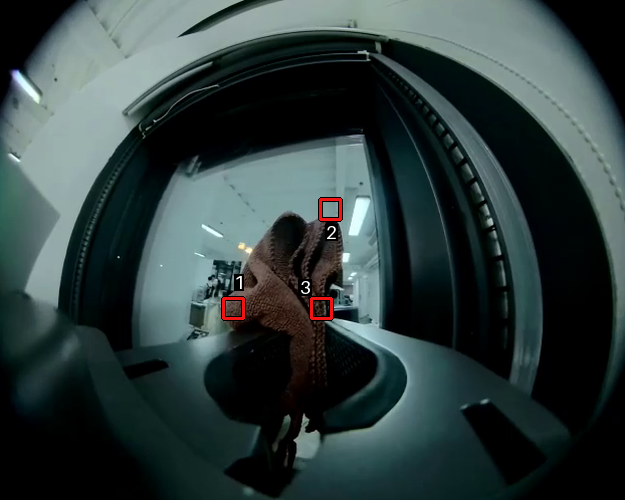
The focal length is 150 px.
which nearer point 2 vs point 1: Point 1.
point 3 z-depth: 9.0cm.
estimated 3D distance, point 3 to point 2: 261.1cm.
